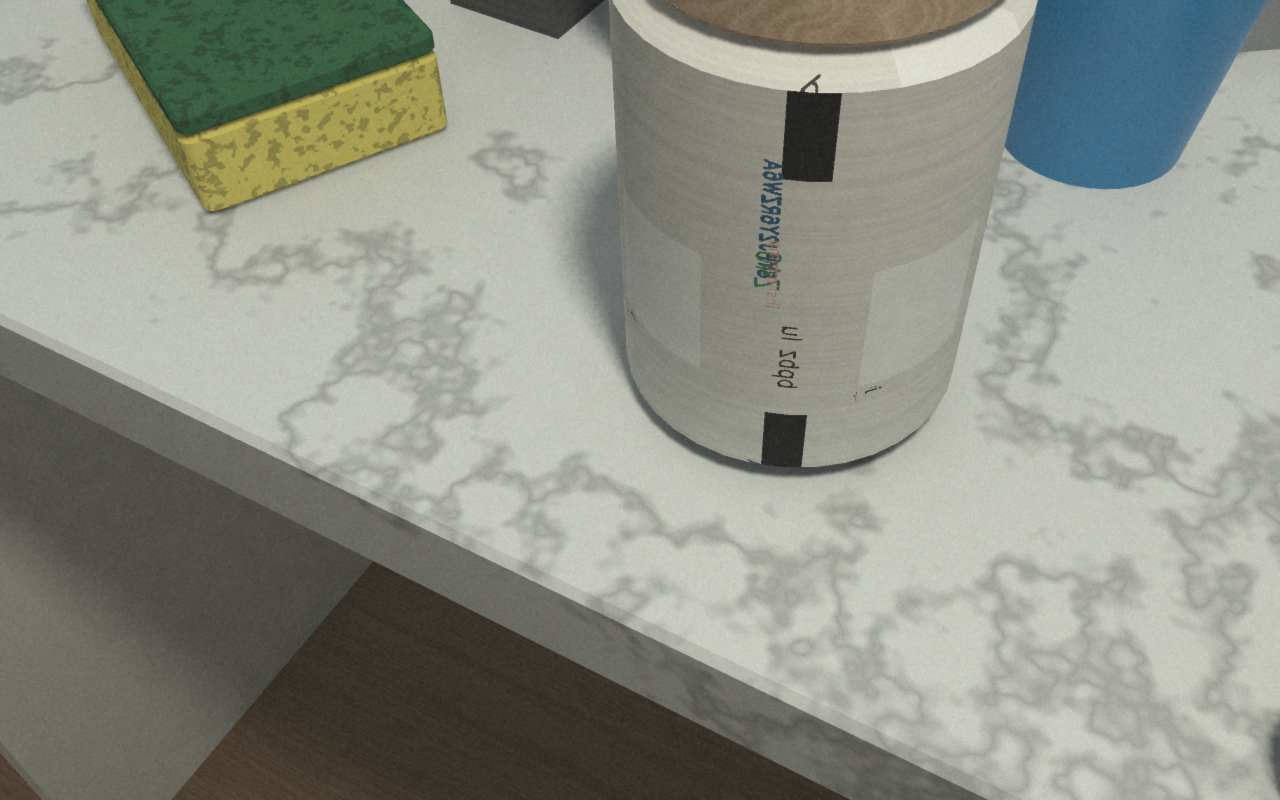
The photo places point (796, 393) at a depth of 9.9 inches.
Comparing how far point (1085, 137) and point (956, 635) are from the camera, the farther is point (1085, 137).
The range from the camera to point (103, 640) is 31.2 inches.
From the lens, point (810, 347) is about 9.5 inches away.
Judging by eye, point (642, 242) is 9.7 inches from the camera.
